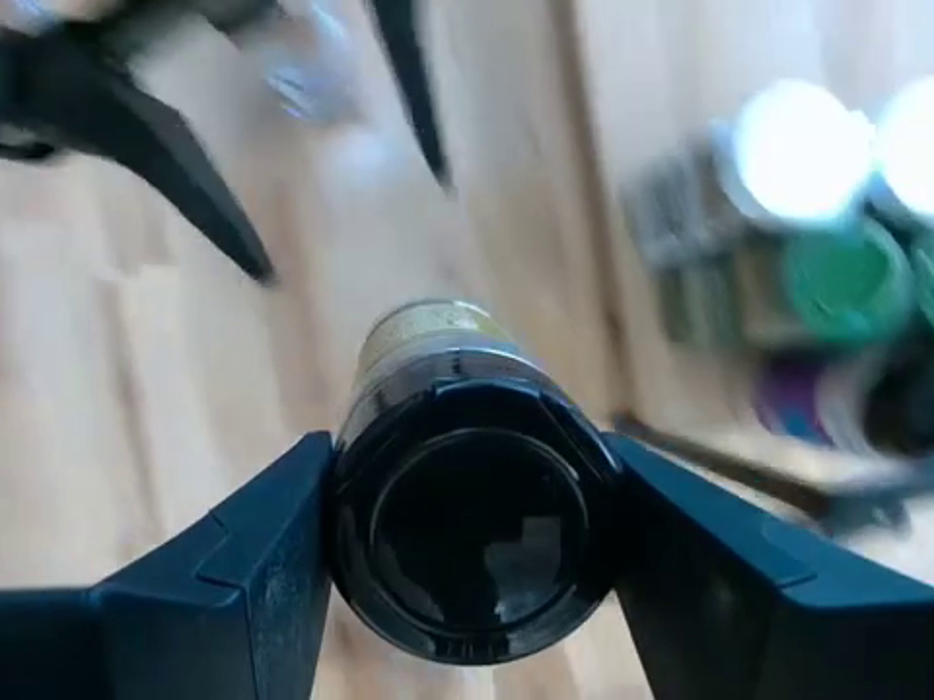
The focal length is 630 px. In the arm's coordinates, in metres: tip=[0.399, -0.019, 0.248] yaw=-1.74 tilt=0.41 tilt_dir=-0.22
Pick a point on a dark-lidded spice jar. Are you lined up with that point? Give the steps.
Dark-lidded spice jar: pixel (467, 510)
Spot straight below the gripper: (472, 459)
Gap right in the picture ≈ -0.002 m
Gap up in the picture ≈ -0.004 m
Picture right, in the arm's axes = (cos(yaw), sin(yaw)) = (cos(-1.74), sin(-1.74)) = (-0.168, -0.986)
Picture up, in the arm's axes = (-sin(yaw), cos(yaw)) = (0.986, -0.168)
Move = gap right × picture right + gap up × picture up = -0.002 × (-0.168, -0.986) + (-0.004) × (0.986, -0.168) = (-0.004, 0.003) m
Target = tip + move = (0.399, -0.019) + (-0.004, 0.003) = (0.395, -0.016) m
Distance to move = √((-0.004)² + 0.003²) = 0.005 m
Lined up (within 0.02 m)? 0.005 < 0.02, so yes
